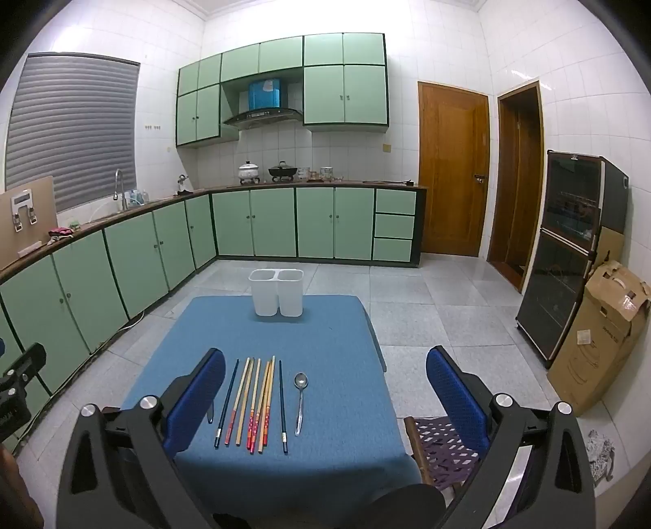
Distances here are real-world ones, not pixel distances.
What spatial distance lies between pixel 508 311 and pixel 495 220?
1.378 meters

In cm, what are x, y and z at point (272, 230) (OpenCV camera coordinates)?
(-53.2, -46.9, 244.4)

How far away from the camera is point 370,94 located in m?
1.834

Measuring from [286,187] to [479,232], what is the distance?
2.342 meters

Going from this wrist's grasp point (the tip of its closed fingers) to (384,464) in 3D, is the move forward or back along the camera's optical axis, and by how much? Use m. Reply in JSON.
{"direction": "forward", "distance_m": 0.197}

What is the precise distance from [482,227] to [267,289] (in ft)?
9.604

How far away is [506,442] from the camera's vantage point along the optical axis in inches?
1.82

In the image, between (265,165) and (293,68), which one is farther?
(265,165)

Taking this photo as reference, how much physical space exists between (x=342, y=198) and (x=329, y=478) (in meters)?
2.181

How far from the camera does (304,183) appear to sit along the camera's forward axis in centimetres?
222.3

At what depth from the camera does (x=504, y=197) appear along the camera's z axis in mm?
2276

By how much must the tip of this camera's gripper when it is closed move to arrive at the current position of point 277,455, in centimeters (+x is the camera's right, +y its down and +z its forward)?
(-8.2, 26.5, 20.7)

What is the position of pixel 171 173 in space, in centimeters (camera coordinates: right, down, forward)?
(-177.8, -120.1, 231.6)

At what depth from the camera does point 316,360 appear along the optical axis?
56.5 cm

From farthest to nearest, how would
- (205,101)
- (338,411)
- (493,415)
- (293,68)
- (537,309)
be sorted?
(205,101) > (293,68) > (537,309) > (338,411) > (493,415)

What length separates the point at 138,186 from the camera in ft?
6.104

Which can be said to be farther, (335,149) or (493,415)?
(335,149)

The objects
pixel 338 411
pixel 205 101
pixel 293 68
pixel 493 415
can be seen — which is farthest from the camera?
pixel 205 101

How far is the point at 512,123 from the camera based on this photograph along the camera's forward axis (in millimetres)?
1865

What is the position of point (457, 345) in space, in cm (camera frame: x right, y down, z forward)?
(79.0, 41.1, 131.3)

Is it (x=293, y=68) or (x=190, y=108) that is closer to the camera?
(x=293, y=68)

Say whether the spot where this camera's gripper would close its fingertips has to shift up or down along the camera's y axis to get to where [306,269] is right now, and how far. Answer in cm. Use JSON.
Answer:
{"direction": "up", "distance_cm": 11.0}

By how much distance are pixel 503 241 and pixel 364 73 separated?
2453 mm

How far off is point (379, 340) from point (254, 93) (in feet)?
8.737

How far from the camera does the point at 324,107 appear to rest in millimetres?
1951

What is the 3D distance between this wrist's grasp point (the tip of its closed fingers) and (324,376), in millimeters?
427

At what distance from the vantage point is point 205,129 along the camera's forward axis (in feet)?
7.090
